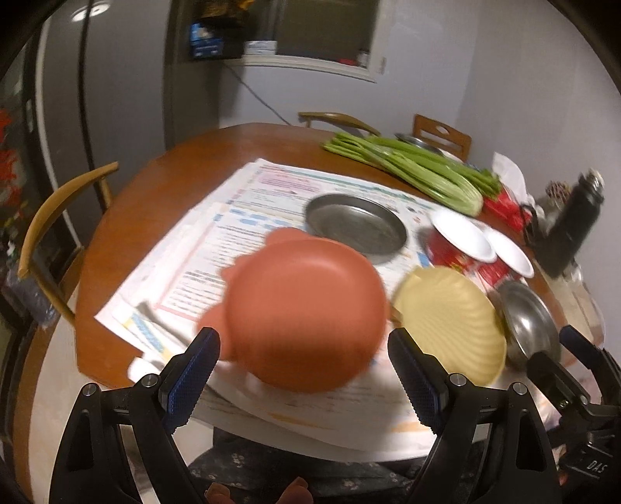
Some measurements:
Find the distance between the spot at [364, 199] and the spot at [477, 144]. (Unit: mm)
1298 mm

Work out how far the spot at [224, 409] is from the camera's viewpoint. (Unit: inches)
5.4 in

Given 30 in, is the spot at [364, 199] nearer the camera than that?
Yep

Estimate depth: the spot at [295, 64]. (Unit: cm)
100.8 cm

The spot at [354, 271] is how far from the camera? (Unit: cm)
23.0 cm

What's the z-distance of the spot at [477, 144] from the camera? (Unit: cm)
102.2 cm

